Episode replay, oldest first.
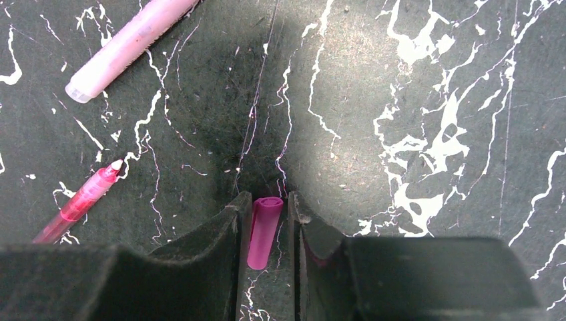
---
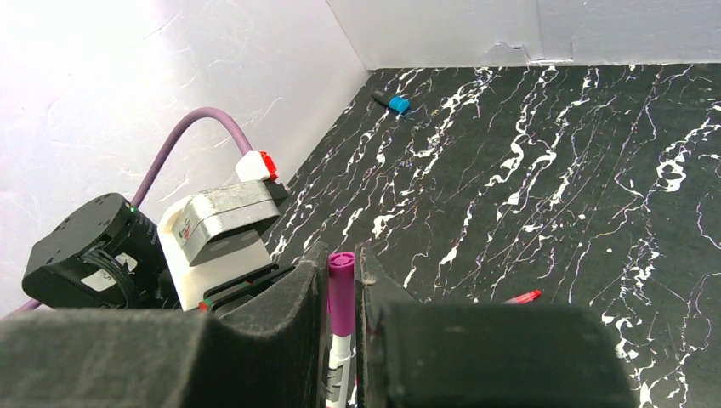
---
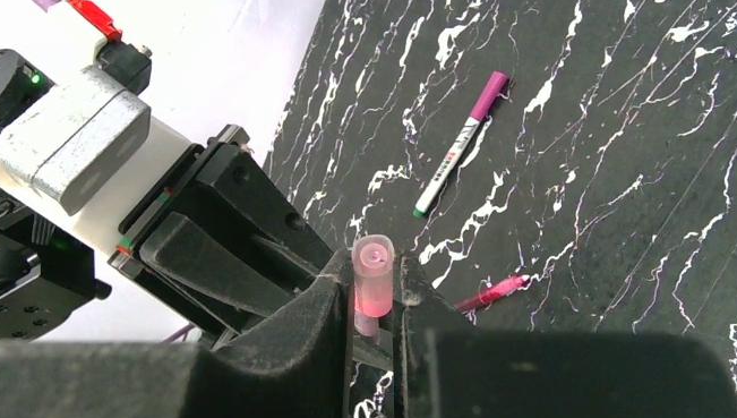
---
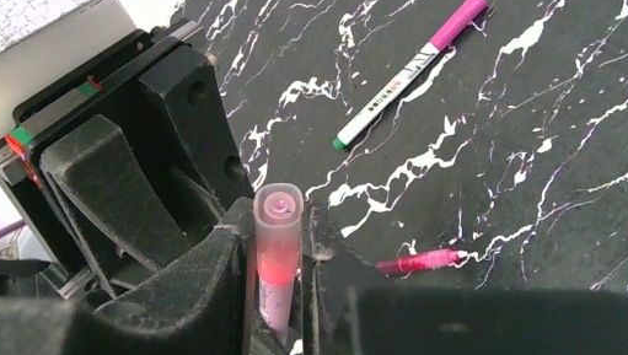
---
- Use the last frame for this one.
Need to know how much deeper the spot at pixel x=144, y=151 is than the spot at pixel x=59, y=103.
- 2.4 centimetres.
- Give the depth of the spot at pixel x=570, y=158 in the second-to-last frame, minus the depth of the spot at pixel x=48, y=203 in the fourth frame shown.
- 16.3 centimetres.
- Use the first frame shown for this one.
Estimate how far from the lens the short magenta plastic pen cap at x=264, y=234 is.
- 15.2 centimetres.
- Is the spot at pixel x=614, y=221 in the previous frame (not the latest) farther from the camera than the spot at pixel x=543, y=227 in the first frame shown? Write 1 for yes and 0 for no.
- 1
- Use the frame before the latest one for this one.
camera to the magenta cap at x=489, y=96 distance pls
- 38.7 centimetres.
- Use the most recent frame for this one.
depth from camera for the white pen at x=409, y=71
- 35.9 centimetres.
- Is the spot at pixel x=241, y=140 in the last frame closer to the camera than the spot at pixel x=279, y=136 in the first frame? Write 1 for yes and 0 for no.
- 0
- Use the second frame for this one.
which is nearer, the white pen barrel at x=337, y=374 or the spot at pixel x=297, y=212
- The white pen barrel at x=337, y=374.
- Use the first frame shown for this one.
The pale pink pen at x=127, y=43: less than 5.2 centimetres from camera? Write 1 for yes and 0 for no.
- 0
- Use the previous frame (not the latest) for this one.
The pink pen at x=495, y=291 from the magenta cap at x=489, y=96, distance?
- 15.3 centimetres.
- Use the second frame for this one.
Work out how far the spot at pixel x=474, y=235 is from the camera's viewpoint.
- 46.4 centimetres.
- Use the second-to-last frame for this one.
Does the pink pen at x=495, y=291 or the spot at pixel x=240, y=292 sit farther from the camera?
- The pink pen at x=495, y=291.
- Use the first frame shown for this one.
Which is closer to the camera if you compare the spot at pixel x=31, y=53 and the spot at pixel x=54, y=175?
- The spot at pixel x=31, y=53.
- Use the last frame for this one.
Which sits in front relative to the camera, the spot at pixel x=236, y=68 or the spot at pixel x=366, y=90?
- The spot at pixel x=366, y=90.
